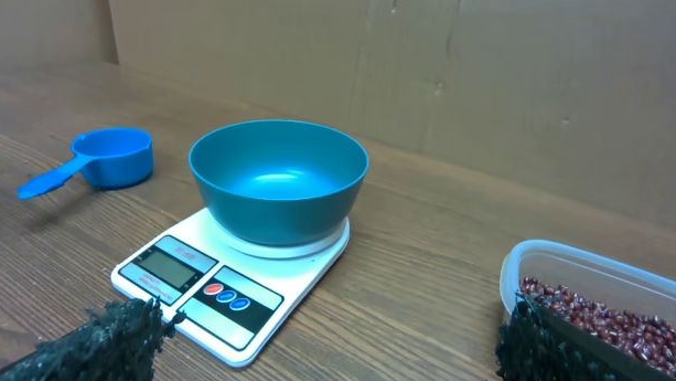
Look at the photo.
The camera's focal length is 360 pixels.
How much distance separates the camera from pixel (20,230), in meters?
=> 0.361 m
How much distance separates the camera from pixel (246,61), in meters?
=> 0.733 m
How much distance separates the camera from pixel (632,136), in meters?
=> 0.485 m
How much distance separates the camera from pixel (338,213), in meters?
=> 0.316 m
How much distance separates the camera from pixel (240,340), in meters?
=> 0.263 m
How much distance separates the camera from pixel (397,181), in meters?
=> 0.538 m
